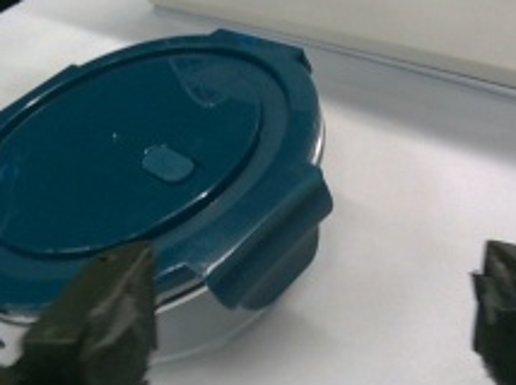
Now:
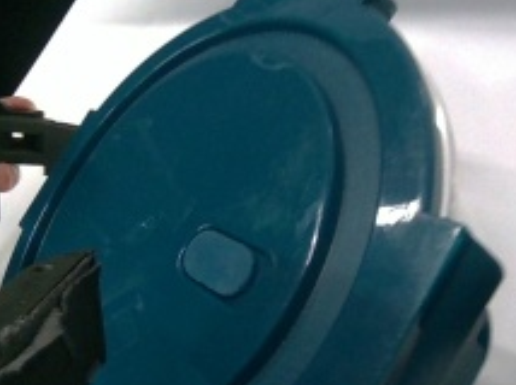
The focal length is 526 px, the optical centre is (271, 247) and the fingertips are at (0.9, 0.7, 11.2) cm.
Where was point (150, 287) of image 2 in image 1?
[114, 173]
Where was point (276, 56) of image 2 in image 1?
[232, 70]
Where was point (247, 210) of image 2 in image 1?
[194, 142]
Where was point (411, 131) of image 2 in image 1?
[308, 128]
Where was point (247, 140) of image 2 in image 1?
[201, 110]
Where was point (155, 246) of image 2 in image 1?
[122, 150]
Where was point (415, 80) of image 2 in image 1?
[315, 108]
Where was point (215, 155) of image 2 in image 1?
[176, 113]
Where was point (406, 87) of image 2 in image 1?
[310, 108]
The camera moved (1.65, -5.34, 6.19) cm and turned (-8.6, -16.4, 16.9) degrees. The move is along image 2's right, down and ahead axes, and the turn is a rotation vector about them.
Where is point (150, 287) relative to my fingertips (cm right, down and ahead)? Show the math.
In image 1: (114, 173)
Lens distortion: small
With the camera's turn undone = (114, 173) rotated by (8.6, 16.4, -16.9) degrees = (239, 123)
Disparity in y = 123 - 287 = -164 px
Pixels from centre = 123 - 247 = -124 px
Depth = (focal length * move down - pixels from centre * move ahead) / disparity = (526 * (-5.34) - (-124) * 6.19) / (-164) = (-2808.84 - (-767.56)) / (-164) = -2041.28 / (-164) = 12.4 cm
Right of the camera = (x - centre x) * depth / focal length = (150 - 271) * 12.4 / 526 = -2.9 cm
Down from the camera = (y - centre y) * depth / focal length = (287 - 247) * 12.4 / 526 = 0.9 cm
Offset = (right, down, depth) - fingertips = (-2.9, 0.9, 12.4) - (0.9, 0.7, 11.2) = (-3.8, 0.2, 1.2) cm
Would closing now pinch that exact spot? maybe
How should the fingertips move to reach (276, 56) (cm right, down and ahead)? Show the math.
In image 1: (232, 70)
Lens distortion: small
With the camera's turn undone = (232, 70) rotated by (8.6, 16.4, -16.9) degrees = (318, -26)
Disparity in y = -26 - 56 = -82 px
Pixels from centre = -26 - 247 = -273 px
Depth = (focal length * move down - pixels from centre * move ahead) / disparity = (526 * (-5.34) - (-273) * 6.19) / (-82) = (-2808.84 - (-1689.87)) / (-82) = -1118.97 / (-82) = 13.6 cm
Right of the camera = (x - centre x) * depth / focal length = (276 - 271) * 13.6 / 526 = 0.1 cm
Down from the camera = (y - centre y) * depth / focal length = (56 - 247) * 13.6 / 526 = -4.9 cm
Offset = (right, down, depth) - fingertips = (0.1, -4.9, 13.6) - (0.9, 0.7, 11.2) = (-0.8, -5.6, 2.4) cm
Would closing now pinch that exact spot? no
